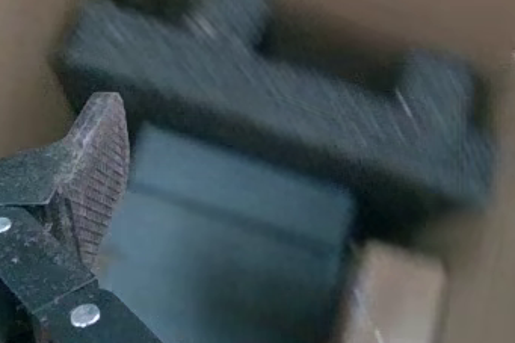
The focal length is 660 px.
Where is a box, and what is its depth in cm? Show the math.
Position in the image: (393, 307)
Edge pixels: (342, 304), (438, 330)
Size in pixels = sqrt((438 - 342)^2 + (330 - 304)^2) = 99 px
True size ≈ 6.5 cm
Distance from the camera = focal length * true size / size in pixels = 660 * 6.5 / 99 = 43.3 cm
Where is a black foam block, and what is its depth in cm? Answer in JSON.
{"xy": [287, 95], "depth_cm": 39.7}
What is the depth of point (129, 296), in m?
0.444
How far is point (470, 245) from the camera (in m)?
0.423
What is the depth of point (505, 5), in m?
0.367
